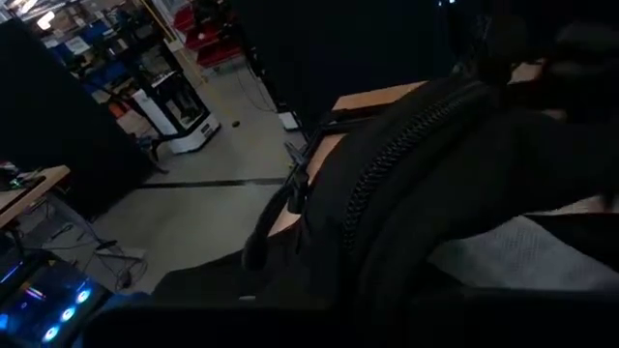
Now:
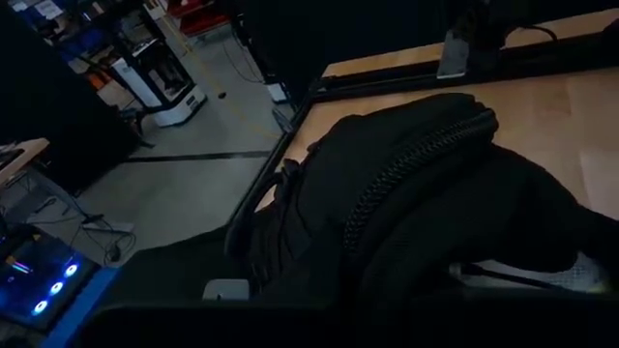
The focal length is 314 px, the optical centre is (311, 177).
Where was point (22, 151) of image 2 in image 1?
[44, 178]
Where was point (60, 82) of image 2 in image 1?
[83, 112]
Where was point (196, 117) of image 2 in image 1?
[210, 144]
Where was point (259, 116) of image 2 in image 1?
[271, 143]
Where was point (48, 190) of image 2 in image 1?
[66, 217]
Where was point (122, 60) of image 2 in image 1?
[141, 91]
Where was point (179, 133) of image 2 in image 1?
[193, 160]
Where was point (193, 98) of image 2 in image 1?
[208, 126]
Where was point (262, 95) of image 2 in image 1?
[274, 123]
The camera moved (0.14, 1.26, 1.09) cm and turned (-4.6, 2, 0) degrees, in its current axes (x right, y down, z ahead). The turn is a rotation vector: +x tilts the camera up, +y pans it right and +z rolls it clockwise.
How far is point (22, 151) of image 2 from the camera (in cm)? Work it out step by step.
Same point in image 1: (44, 178)
Lens distortion: small
Without the rotation = (44, 178) rotated by (4.6, -2, 0) degrees = (24, 152)
Shift in x = 24 - 22 = 2 px, too small to triangulate
Depth by eye ~ 191.1 cm
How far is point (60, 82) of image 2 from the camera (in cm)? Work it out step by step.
Same point in image 1: (83, 112)
Lens distortion: small
Without the rotation = (83, 112) rotated by (4.6, -2, 0) degrees = (61, 83)
Shift in x = 61 - 60 = 1 px, too small to triangulate
Depth by eye ~ 293.7 cm
